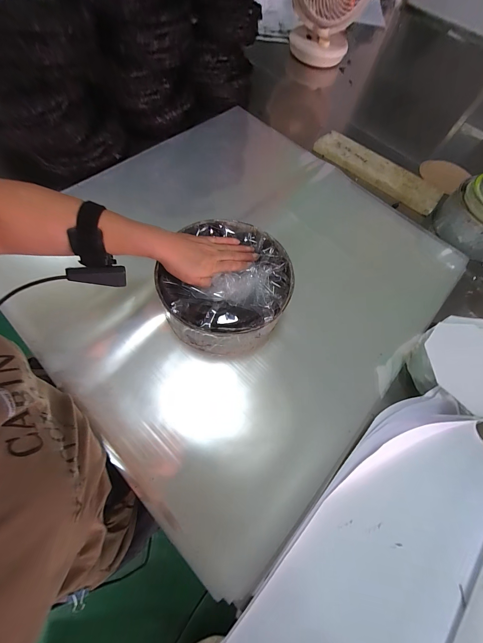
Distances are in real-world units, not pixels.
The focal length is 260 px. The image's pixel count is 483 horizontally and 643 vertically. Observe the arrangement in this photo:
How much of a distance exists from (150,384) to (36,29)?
58.5cm

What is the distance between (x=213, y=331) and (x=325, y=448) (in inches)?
9.53

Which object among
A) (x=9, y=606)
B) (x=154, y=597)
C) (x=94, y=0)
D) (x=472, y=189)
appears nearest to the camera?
(x=9, y=606)

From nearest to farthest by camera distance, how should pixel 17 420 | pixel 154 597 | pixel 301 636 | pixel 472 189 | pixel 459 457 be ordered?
pixel 17 420
pixel 301 636
pixel 459 457
pixel 472 189
pixel 154 597

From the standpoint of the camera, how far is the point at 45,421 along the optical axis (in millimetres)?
250

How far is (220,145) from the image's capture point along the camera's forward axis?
2.363ft

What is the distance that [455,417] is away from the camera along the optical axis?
351mm

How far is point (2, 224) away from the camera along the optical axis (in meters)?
0.27

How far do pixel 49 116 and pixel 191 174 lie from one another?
346mm

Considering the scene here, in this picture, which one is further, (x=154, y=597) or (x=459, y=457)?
(x=154, y=597)

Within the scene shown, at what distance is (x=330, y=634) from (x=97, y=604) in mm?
842

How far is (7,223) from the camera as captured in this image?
0.899 feet

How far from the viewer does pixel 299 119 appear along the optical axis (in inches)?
39.86

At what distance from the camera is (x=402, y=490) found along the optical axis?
0.38m

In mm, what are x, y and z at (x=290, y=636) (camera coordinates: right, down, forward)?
(59, 376, 311)

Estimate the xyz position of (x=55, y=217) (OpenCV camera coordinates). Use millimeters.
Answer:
(-208, -117, 290)

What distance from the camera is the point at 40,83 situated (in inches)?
17.64

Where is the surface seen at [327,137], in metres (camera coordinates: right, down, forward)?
(0.234, -0.500, 0.707)

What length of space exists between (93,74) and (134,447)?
0.68 m

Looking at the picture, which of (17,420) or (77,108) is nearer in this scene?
(17,420)

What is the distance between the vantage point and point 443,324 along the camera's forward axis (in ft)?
1.38

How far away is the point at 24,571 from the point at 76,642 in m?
0.98

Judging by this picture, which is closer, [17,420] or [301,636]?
[17,420]
